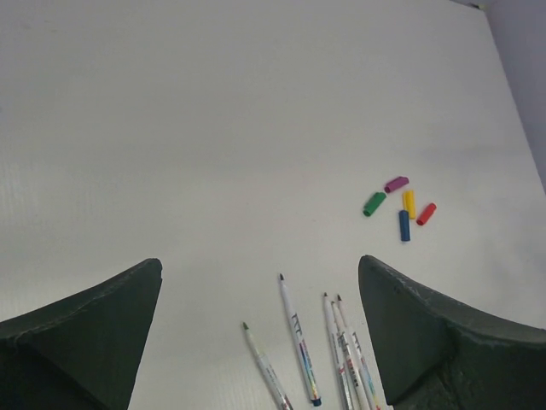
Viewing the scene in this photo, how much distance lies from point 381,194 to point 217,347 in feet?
0.92

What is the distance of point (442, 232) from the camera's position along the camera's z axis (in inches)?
19.21

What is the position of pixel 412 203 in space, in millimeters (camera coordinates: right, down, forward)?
(189, -6, 464)

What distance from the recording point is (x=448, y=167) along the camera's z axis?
1.748 ft

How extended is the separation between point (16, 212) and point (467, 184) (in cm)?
59.8

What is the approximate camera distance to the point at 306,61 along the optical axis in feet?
1.47

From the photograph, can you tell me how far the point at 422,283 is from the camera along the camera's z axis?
44.5 cm

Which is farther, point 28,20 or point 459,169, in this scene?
point 459,169

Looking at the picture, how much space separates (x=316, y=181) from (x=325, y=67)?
0.17m

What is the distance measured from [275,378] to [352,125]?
328 mm

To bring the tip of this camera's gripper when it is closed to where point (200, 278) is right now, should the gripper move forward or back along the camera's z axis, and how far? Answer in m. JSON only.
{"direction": "forward", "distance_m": 0.167}

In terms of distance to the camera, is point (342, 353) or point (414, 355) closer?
point (414, 355)

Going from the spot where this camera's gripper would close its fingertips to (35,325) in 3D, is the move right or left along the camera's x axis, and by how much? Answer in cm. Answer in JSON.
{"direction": "left", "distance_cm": 4.4}

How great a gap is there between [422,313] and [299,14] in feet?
1.58

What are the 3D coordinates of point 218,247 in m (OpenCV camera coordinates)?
(-0.058, 0.039, 0.330)

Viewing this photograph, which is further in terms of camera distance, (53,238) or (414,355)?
(53,238)

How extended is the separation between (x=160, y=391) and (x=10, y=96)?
280 mm

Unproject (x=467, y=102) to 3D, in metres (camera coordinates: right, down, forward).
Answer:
(0.353, -0.196, 0.609)

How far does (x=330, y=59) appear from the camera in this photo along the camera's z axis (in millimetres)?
470

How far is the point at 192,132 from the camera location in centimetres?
34.6

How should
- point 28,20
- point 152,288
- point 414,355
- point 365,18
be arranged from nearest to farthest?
1. point 414,355
2. point 152,288
3. point 28,20
4. point 365,18

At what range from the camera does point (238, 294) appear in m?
0.33

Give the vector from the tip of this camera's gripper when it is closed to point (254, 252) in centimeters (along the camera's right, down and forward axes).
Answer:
(-1.5, 2.1, 19.8)

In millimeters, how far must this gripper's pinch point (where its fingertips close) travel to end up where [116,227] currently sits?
197

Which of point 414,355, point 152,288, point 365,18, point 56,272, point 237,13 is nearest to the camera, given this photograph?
point 414,355

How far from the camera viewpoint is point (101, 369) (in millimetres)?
95

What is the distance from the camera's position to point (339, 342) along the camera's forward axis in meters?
0.36
